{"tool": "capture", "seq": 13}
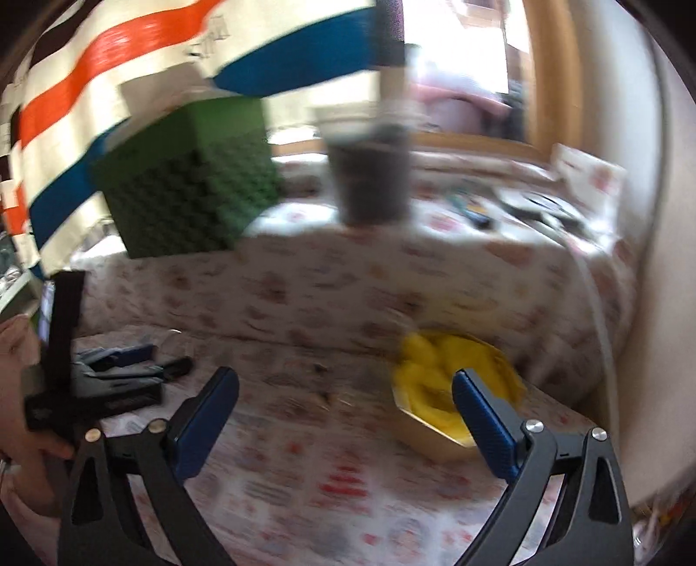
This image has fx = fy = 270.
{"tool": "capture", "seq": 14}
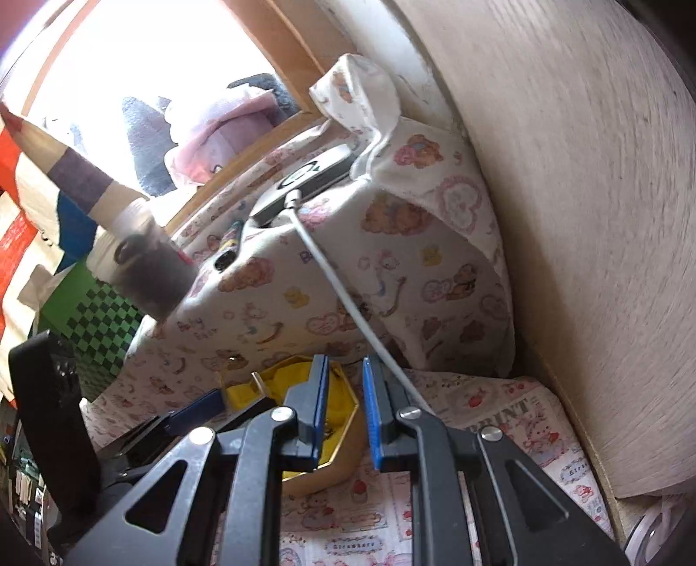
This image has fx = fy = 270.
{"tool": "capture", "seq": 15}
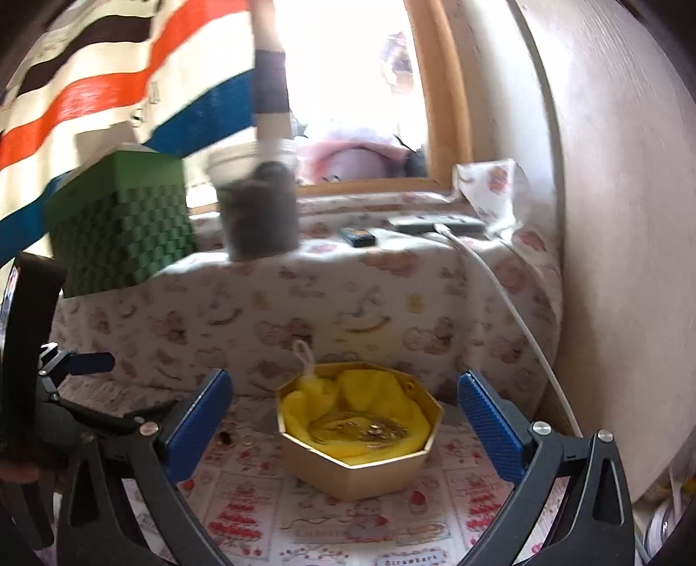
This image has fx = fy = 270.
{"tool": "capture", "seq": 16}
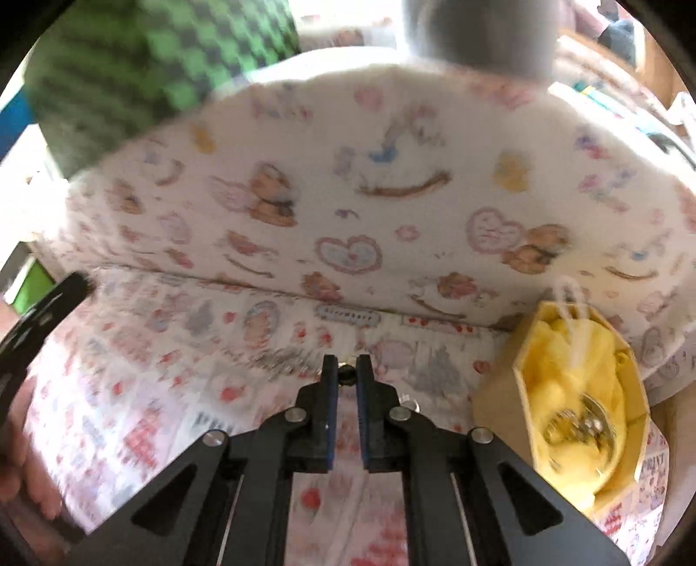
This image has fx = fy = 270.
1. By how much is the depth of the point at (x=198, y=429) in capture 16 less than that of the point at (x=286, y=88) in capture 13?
0.07 m
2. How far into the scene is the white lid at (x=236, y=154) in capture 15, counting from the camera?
around 0.19 m
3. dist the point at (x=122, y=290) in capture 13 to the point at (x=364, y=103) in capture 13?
around 0.44 m
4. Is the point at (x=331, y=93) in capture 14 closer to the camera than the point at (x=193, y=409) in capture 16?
nope
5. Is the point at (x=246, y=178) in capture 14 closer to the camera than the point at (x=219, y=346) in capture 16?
nope
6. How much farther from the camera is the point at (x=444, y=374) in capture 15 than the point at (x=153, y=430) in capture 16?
0.12 m
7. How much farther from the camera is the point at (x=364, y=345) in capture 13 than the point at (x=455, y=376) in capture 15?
0.04 m
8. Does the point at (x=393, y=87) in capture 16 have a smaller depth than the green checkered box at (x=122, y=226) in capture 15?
yep
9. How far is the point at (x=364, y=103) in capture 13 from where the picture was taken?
around 0.15 m
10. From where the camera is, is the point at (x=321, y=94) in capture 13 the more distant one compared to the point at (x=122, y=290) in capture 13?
nope
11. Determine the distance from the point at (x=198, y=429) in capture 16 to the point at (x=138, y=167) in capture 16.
around 0.17 m
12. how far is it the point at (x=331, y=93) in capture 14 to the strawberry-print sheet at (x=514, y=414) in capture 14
around 0.29 m
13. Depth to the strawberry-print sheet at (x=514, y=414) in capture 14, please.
around 0.15 m
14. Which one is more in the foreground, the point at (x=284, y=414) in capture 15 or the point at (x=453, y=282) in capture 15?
the point at (x=284, y=414) in capture 15
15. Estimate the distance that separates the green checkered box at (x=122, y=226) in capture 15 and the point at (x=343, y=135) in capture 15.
around 0.32 m
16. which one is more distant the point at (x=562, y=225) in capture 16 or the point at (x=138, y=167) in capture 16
the point at (x=138, y=167) in capture 16
